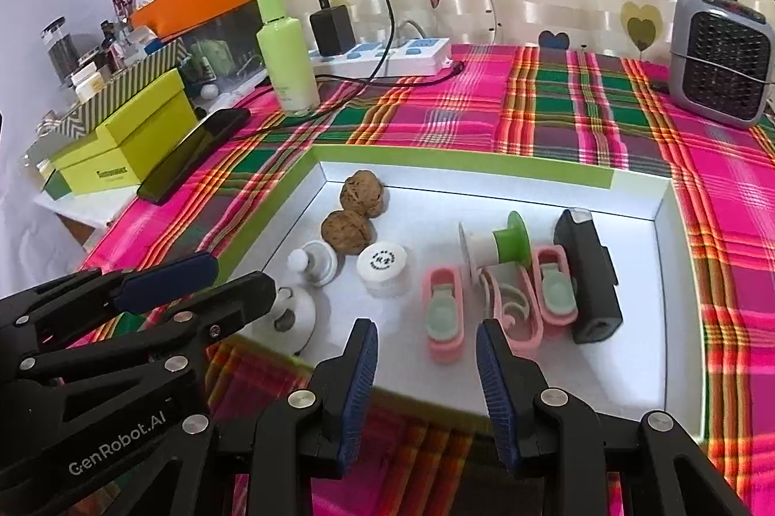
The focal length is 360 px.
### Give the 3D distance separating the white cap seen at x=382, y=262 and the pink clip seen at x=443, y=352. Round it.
6 centimetres.

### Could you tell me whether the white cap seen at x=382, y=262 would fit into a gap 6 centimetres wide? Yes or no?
Yes.

